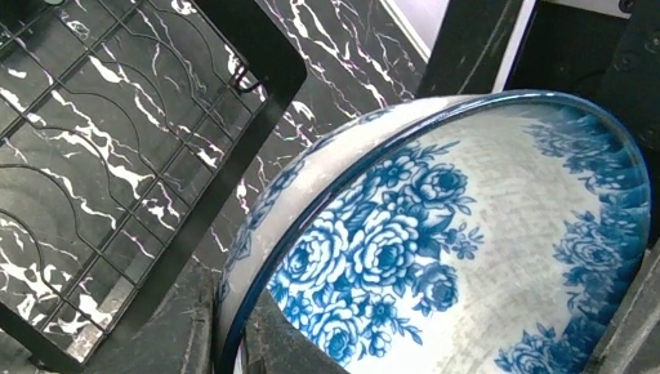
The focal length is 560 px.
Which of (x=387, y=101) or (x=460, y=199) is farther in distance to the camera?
(x=387, y=101)

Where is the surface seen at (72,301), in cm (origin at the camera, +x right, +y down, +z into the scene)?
(-16.2, 7.2, 32.9)

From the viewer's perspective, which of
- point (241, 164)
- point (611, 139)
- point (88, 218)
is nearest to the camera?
point (611, 139)

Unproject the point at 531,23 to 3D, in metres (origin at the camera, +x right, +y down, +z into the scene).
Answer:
(0.071, -0.058, 0.217)

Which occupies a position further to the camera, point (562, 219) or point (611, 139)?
point (562, 219)

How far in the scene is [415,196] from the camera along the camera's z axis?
159mm

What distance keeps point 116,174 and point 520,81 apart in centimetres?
26.8

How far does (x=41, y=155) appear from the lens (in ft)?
1.11

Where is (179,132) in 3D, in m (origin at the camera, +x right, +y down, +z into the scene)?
(-0.117, -0.043, 0.423)

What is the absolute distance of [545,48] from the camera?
0.709 feet

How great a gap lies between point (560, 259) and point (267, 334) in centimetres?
10.8

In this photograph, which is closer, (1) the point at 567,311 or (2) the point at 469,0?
(1) the point at 567,311

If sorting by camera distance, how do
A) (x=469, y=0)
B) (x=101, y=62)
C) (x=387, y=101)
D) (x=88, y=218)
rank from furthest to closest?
(x=387, y=101), (x=101, y=62), (x=88, y=218), (x=469, y=0)

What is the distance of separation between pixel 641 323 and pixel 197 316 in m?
0.12

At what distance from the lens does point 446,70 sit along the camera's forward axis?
199 mm

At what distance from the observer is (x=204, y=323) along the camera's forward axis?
0.10 meters

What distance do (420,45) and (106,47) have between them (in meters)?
0.42

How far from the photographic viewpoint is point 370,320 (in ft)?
0.54

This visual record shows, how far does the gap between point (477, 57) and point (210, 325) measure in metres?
0.13

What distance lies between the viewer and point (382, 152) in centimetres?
11.0

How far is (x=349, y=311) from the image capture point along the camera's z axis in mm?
161

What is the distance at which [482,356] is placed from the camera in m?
0.18

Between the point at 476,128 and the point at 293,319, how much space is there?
0.07 metres
